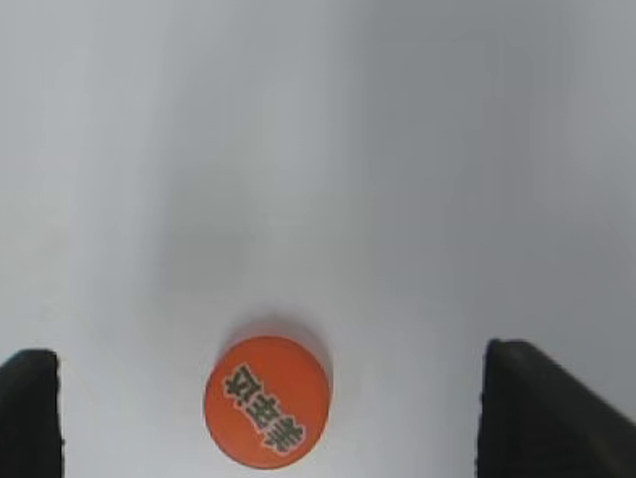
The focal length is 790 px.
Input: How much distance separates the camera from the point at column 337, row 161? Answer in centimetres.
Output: 19.2 cm
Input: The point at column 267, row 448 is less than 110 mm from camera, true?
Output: No
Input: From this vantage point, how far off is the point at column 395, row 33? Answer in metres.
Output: 0.189 m
